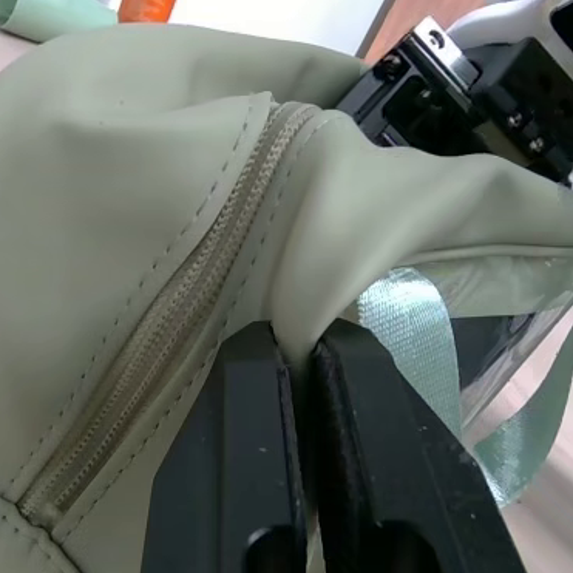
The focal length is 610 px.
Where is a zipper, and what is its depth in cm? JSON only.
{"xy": [166, 332], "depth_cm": 10.5}
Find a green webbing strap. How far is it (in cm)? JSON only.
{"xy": [402, 309], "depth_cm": 9.9}
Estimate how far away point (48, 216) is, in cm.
11.0
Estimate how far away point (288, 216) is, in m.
0.100
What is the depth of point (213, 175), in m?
0.102
